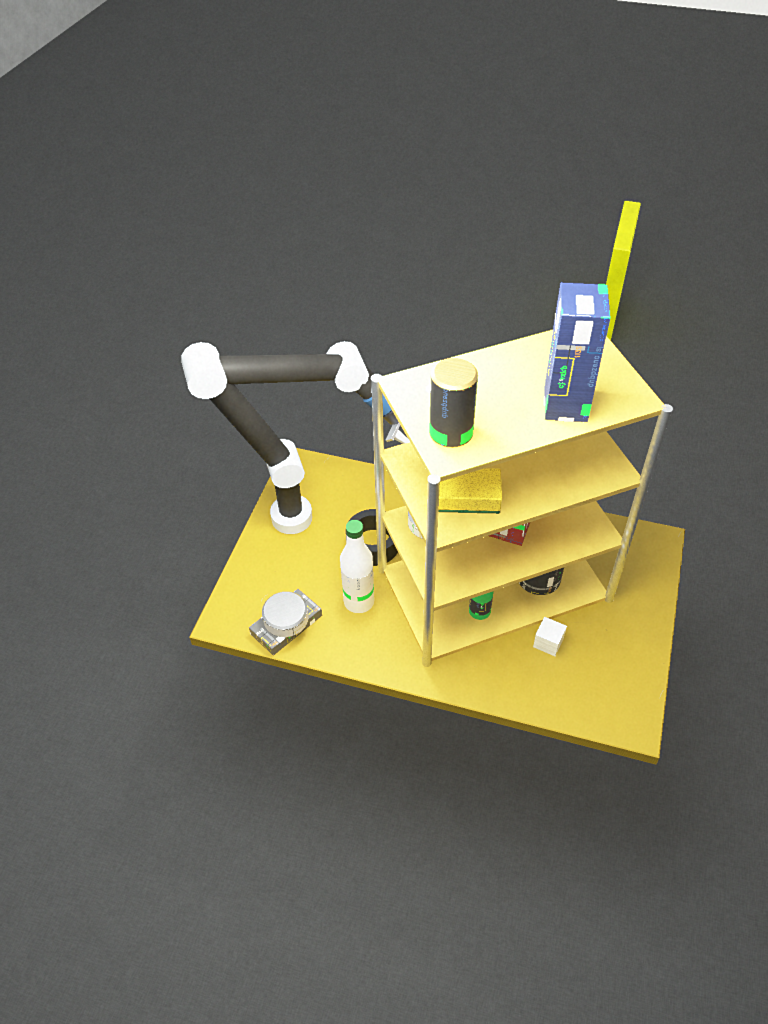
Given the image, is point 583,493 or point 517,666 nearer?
point 583,493

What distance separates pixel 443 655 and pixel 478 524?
0.345 meters

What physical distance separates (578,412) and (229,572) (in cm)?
81.5

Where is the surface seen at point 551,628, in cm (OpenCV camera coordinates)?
(31.0, 21.5, 170.3)

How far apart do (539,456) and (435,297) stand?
2.014 metres

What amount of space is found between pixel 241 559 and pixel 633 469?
79.7 cm

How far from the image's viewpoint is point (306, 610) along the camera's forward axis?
1.719 meters

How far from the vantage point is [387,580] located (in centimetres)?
183.0

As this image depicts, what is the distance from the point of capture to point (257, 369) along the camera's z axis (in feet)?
5.277

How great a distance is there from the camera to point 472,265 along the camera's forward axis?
357.6 cm

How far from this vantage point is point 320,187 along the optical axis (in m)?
3.948

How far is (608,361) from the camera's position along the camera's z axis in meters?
1.469

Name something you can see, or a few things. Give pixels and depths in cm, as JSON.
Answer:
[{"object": "block", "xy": [549, 636], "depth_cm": 169.2}, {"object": "bottle", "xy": [357, 570], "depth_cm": 167.6}]

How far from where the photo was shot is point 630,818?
7.145 ft

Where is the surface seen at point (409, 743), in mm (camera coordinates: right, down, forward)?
(64, 580, 2308)

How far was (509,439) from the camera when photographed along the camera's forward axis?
1.363 metres

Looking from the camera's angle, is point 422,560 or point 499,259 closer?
point 422,560
